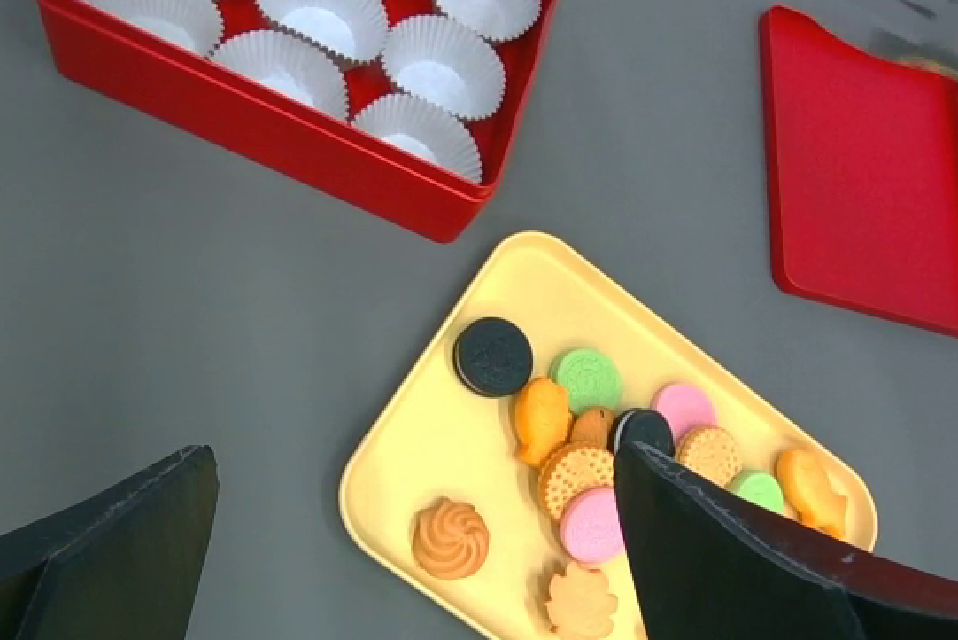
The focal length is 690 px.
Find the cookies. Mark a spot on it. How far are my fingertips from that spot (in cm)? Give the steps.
Where the fingertips would meet: pixel (413, 461), depth ≈ 14.9 cm
Cookies: pixel (595, 460), depth ≈ 37.9 cm
Forward = object depth - fingertip depth = 37.9 - 14.9 = 23.0 cm
Right of the fingertips ≈ 10.1 cm
Down from the fingertips ≈ 2.9 cm
Total distance = sqrt(forward^2 + right^2 + down^2) = sqrt(23.0^2 + 10.1^2 + 2.9^2) = 25.3 cm
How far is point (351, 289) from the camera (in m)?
0.391
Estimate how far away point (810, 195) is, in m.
0.513
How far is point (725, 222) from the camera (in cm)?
48.5
